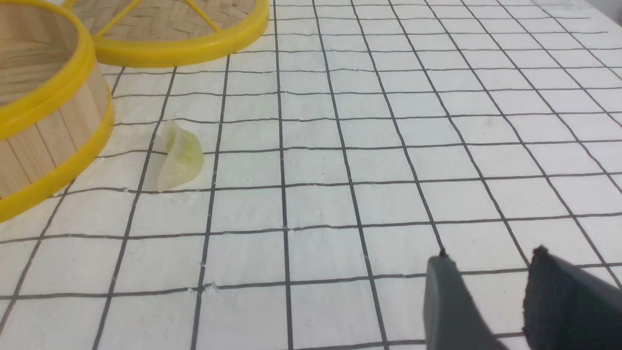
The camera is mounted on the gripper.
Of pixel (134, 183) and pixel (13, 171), pixel (13, 171) is higher.
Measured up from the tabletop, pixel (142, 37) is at 0.8 inches.
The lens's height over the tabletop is 8.3 inches.
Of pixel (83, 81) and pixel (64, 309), pixel (83, 81) is higher.
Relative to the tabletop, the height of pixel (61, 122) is 1.6 inches.
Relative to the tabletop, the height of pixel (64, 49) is 1.1 inches.
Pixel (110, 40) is 0.7 inches above the tabletop.
